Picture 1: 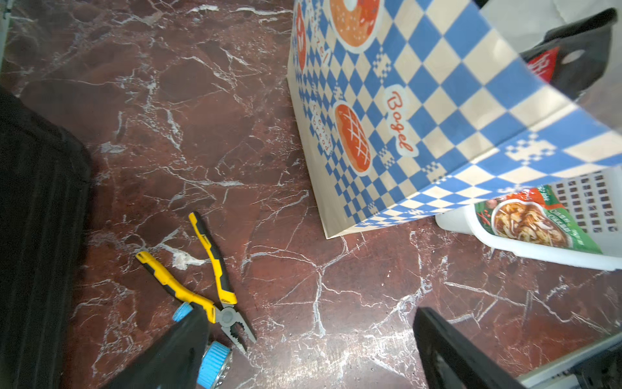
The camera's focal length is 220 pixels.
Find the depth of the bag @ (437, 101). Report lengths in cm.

9.6

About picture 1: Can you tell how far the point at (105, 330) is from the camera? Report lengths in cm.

25.1

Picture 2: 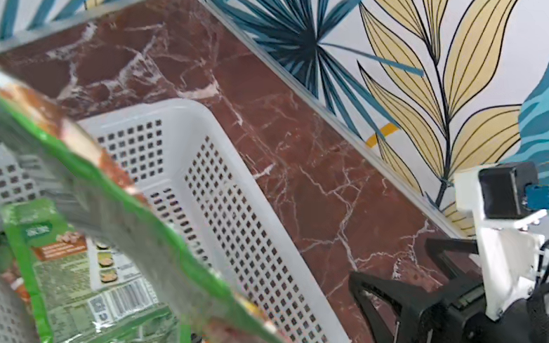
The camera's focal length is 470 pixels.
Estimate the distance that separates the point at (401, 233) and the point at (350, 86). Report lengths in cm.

24.1

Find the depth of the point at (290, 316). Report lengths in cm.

50.2

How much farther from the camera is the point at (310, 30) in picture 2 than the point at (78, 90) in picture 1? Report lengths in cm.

44.1

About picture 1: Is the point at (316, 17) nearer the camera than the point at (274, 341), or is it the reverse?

point at (316, 17)

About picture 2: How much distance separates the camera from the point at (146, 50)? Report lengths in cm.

72.4

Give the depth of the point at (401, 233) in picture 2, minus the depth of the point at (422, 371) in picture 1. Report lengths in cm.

37.3

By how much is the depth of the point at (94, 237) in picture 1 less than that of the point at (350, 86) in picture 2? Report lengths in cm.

49.1

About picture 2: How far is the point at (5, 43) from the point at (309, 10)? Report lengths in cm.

43.5

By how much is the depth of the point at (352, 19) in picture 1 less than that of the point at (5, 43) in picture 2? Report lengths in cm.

55.9

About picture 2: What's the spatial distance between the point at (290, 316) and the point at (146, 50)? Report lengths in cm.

43.5

